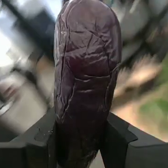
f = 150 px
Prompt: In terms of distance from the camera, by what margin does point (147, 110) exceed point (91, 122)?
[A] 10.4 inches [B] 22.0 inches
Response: B

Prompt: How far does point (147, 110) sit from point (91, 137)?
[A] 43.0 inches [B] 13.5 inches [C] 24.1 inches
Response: C

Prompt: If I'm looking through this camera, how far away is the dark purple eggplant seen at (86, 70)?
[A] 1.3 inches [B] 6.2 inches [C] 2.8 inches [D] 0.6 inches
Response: C

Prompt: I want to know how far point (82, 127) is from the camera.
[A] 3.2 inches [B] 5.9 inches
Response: A

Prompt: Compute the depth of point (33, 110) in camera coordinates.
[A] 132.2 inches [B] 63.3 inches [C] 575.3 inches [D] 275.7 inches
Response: A

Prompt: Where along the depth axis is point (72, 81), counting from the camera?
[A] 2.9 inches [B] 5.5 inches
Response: A

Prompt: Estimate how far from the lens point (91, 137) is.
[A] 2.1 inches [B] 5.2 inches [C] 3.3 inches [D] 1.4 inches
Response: C

